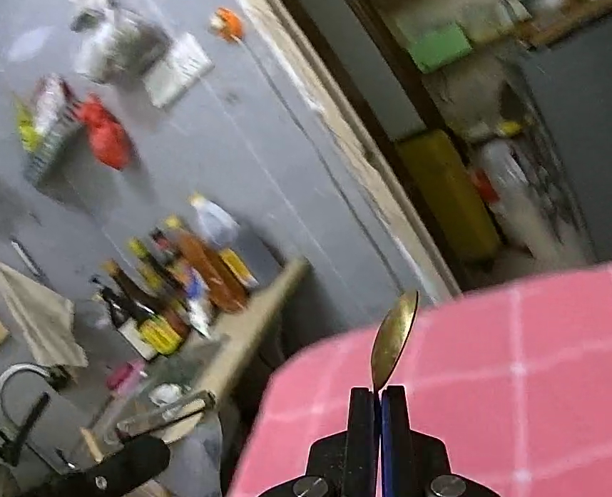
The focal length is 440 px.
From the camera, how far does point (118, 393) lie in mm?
989

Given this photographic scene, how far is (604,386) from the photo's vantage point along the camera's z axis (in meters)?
0.254

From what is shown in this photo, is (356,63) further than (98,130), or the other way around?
(356,63)

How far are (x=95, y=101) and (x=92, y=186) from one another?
267 mm

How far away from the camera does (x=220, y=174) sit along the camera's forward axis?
3.066 ft

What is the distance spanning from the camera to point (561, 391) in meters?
0.277

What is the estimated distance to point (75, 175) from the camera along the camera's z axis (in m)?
1.112

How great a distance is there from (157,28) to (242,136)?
30.9 centimetres

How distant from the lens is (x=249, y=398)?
2.869 ft

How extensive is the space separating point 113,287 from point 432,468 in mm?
1072

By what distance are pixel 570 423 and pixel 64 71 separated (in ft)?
4.006

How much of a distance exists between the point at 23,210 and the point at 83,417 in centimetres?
55.3

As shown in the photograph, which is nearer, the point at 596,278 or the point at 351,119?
the point at 596,278

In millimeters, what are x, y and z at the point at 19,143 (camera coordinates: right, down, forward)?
(-828, -313, 1041)

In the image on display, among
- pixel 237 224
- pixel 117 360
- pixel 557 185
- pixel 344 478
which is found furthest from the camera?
pixel 557 185

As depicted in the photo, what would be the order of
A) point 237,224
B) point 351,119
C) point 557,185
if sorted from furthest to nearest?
point 557,185, point 237,224, point 351,119

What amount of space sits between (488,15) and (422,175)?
0.798m

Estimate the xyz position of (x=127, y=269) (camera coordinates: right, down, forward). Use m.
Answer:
(-0.519, 0.052, 1.200)

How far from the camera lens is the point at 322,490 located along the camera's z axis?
2.81 inches

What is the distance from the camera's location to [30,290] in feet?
2.973

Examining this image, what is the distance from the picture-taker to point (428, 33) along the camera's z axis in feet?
5.450

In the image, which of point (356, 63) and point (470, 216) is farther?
point (356, 63)

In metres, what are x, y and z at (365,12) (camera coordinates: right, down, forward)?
(0.226, -1.043, 1.725)
